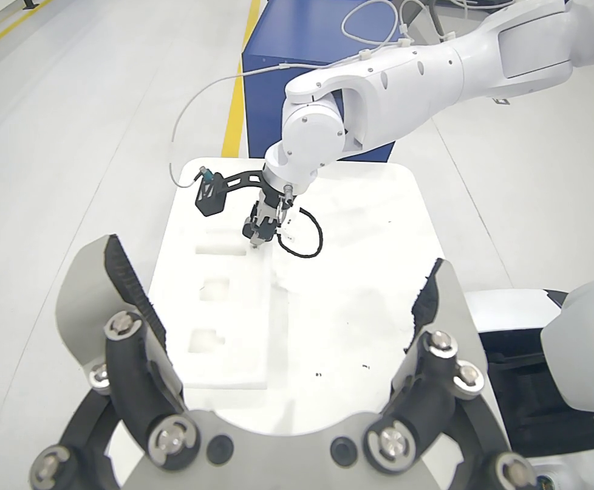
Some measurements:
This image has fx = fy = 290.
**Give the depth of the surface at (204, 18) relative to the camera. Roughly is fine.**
approx. 277 centimetres

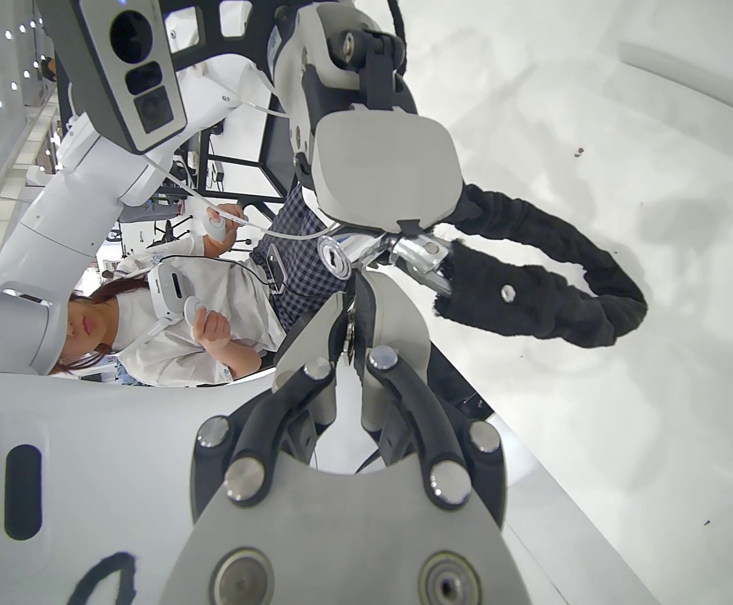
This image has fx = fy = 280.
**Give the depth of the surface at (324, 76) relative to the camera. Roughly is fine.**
approx. 11 centimetres

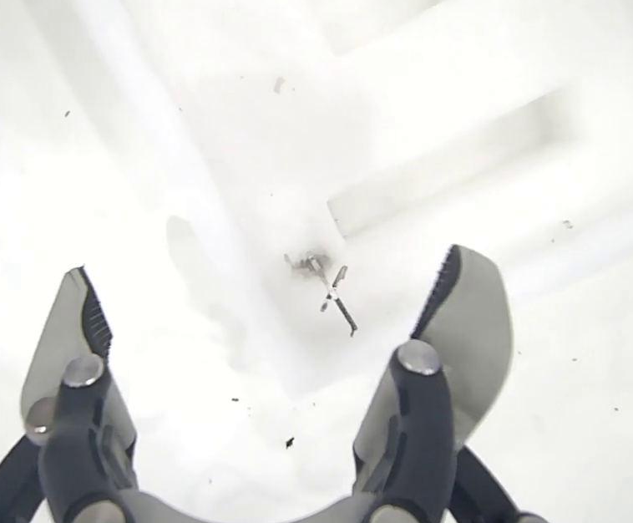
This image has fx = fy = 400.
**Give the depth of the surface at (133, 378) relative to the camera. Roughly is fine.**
approx. 21 centimetres

